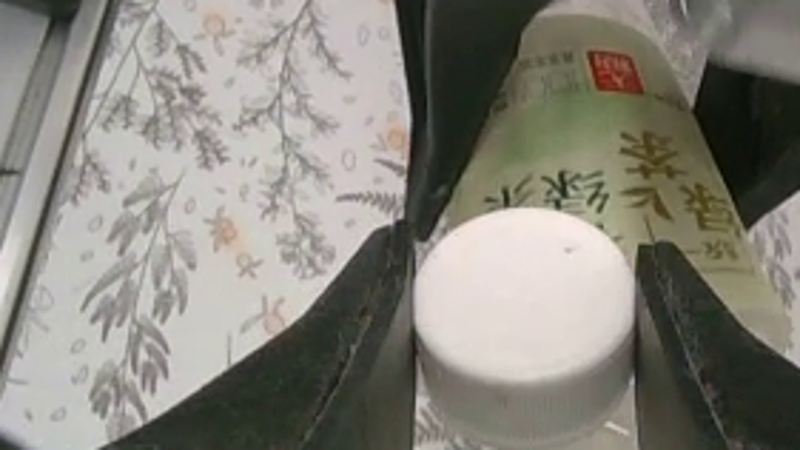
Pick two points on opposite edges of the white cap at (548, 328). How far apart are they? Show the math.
Actual span ≈ 2.2 cm
Opposite edges: (417, 328), (633, 328)
Span in pixels = 633 − 417 = 216 px
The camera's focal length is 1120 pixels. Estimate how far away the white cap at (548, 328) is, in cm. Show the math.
Distance from the camera = focal length × actual span ÷ span in pixels = 1120 × 2.2 ÷ 216 = 11.4 cm
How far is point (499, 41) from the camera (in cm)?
21.1
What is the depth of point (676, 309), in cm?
11.7
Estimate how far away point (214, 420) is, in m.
0.084
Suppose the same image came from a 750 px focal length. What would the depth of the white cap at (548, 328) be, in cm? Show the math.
Distance from the camera = focal length × actual span ÷ span in pixels = 750 × 2.2 ÷ 216 = 7.6 cm
